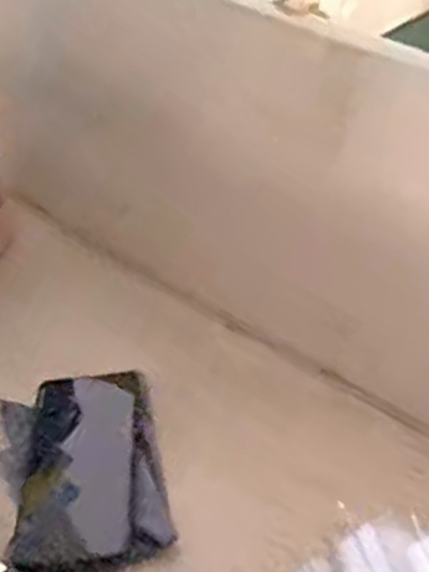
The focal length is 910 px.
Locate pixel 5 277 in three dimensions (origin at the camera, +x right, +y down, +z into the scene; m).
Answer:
(-0.179, -0.007, 0.771)

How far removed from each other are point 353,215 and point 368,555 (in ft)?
0.98

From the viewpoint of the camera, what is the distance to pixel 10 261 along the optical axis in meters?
0.78

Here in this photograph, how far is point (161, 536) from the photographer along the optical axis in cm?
59.0

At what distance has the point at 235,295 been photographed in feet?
2.38

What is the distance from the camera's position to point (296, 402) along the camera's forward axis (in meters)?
0.73

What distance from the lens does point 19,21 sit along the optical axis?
71.3 cm

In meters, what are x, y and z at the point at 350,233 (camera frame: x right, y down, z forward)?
(0.101, -0.039, 0.683)

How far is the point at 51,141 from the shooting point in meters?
0.74

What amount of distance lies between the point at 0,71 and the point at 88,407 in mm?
286

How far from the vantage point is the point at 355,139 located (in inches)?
24.98

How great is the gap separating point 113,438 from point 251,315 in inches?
6.41

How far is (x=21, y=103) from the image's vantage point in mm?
741

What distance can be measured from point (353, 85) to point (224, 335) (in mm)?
232

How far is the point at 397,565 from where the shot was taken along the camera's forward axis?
1.440ft

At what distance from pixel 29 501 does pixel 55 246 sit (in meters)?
0.23

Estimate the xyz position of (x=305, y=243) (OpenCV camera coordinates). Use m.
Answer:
(0.069, -0.033, 0.699)

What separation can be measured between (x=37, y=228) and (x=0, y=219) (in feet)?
0.12
